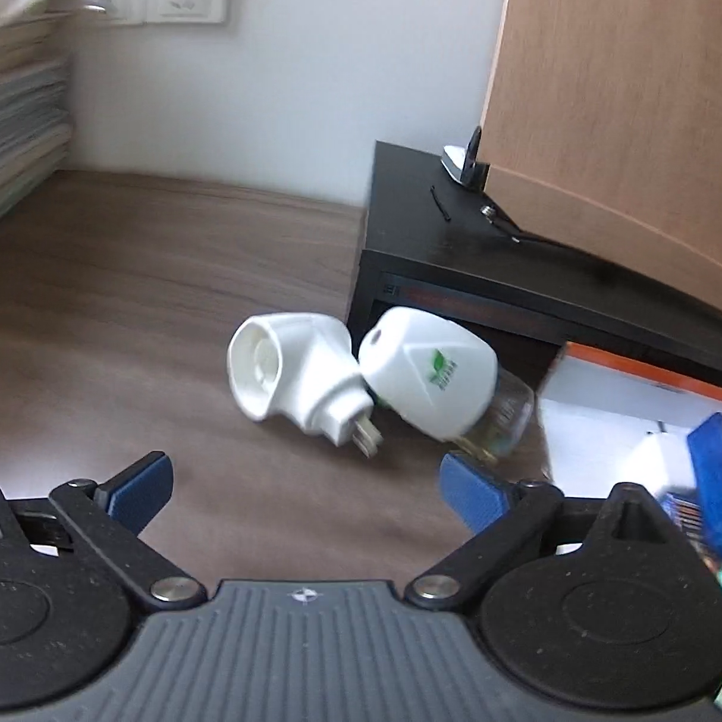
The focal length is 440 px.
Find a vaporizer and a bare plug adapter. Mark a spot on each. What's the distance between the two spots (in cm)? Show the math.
Vaporizer: at (429, 382), depth: about 19.4 cm
Bare plug adapter: at (292, 374), depth: about 20.1 cm
Offset across the image: about 6.1 cm
Depth offset = 20.1 - 19.4 = 0.7 cm
Total distance = sqrt(offset across the image^2 + depth offset^2) = sqrt(6.1^2 + 0.7^2) = 6.1 cm
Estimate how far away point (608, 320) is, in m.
0.22
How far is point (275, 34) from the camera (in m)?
0.33
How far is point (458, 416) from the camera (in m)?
0.20
